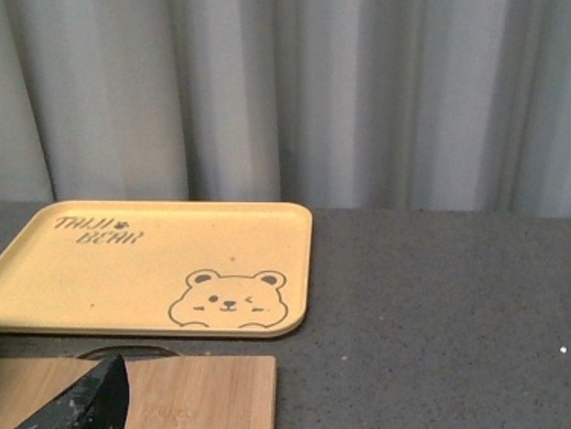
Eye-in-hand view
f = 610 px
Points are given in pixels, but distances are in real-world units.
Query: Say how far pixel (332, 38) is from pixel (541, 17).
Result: About 22.3 cm
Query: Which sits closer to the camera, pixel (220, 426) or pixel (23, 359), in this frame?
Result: Pixel (220, 426)
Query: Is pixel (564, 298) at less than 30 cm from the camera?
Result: No
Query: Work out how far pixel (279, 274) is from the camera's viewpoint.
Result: About 59.9 cm
